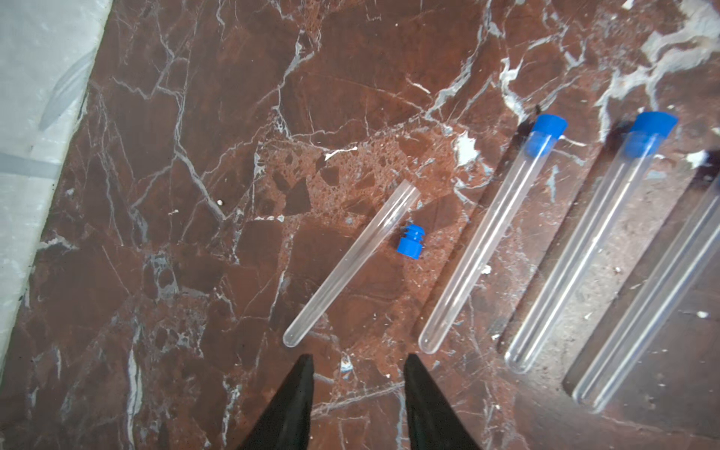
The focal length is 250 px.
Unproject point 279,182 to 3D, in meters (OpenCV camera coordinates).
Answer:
(-0.066, -0.031, 0.209)

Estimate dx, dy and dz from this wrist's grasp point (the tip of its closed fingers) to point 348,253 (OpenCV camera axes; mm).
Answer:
(-8, -29, 93)

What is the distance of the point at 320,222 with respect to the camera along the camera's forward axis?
0.20 m

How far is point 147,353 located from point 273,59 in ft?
0.93

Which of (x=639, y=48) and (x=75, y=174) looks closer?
(x=639, y=48)

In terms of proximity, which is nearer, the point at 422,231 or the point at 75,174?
the point at 422,231

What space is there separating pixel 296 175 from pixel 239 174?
55mm

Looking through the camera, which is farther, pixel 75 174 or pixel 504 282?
pixel 75 174

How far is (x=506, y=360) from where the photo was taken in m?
0.17

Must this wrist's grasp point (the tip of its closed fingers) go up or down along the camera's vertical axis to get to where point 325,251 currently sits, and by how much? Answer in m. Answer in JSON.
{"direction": "up", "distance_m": 0.030}

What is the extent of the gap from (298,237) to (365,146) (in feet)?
0.28

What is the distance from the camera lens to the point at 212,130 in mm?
225

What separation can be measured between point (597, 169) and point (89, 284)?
0.45m

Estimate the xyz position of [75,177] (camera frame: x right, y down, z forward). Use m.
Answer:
(-0.303, -0.045, 0.269)

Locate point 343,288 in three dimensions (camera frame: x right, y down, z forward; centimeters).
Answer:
(-1.2, 4.8, 19.6)

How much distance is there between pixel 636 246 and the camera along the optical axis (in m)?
0.15

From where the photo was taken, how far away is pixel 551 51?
16.1cm

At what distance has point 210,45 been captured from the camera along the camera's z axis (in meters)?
0.23

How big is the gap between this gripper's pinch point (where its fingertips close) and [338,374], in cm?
11.9

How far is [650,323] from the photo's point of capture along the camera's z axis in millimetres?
149

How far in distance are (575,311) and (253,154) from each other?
0.26 m

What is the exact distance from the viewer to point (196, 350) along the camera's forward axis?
23.0 centimetres

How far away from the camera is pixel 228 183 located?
22.1cm

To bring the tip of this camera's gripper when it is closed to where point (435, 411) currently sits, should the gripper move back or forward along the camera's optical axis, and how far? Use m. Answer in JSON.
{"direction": "back", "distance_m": 0.028}

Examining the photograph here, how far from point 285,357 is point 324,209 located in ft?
0.39
